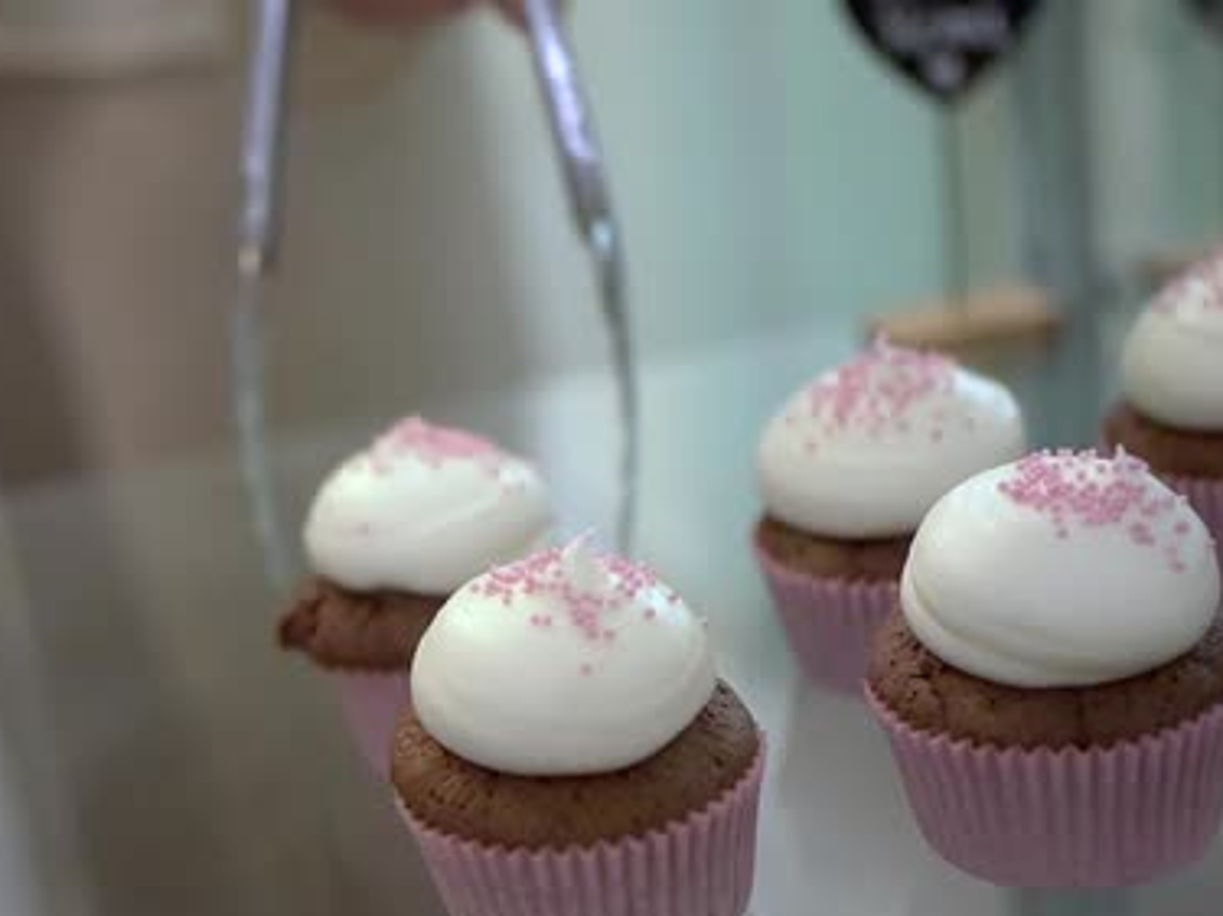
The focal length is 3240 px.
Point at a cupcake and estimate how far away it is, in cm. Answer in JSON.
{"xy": [1061, 676], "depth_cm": 58.4}
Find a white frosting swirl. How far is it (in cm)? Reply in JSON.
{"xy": [1061, 572], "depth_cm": 57.8}
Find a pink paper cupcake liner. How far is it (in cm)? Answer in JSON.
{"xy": [1071, 800], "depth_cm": 59.2}
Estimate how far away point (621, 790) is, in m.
0.588
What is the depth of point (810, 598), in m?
0.681
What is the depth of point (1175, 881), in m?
0.577
